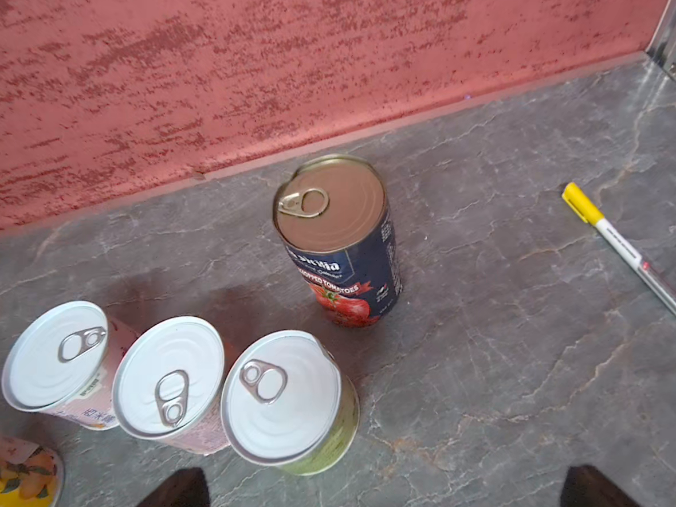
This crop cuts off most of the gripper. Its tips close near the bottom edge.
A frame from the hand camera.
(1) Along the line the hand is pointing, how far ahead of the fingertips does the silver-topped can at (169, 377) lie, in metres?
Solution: 0.133
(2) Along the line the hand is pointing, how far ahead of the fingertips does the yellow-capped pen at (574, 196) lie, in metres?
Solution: 0.267
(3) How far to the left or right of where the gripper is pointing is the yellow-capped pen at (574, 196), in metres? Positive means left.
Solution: -0.168
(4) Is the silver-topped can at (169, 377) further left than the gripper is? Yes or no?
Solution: yes
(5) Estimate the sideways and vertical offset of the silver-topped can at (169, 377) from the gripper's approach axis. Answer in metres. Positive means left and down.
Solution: (0.138, 0.082)
